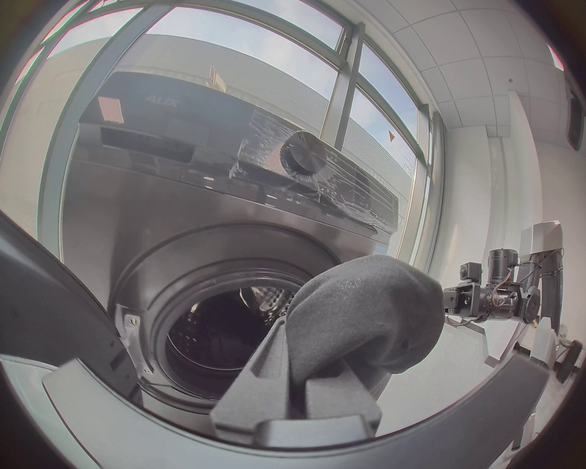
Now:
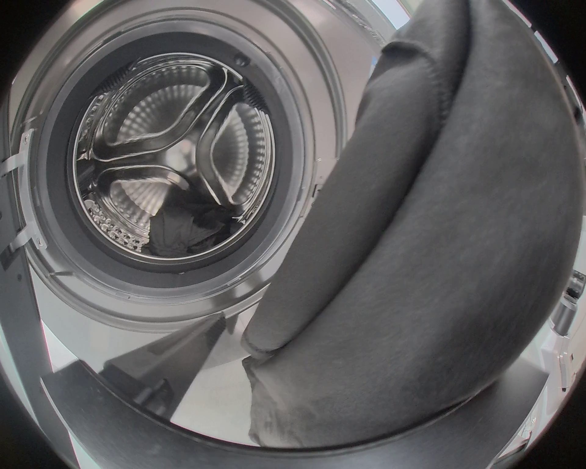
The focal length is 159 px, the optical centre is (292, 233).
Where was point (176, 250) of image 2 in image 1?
[230, 363]
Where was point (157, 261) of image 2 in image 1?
[219, 371]
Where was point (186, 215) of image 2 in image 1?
[236, 337]
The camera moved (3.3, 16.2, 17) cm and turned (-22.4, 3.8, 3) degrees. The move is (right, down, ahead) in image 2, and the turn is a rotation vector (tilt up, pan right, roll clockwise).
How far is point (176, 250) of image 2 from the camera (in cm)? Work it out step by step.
Same point in image 1: (230, 363)
Lens distortion: too large to triangulate
Depth ≈ 23.1 cm
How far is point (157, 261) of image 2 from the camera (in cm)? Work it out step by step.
Same point in image 1: (219, 371)
Lens distortion: too large to triangulate
Depth ≈ 19.9 cm
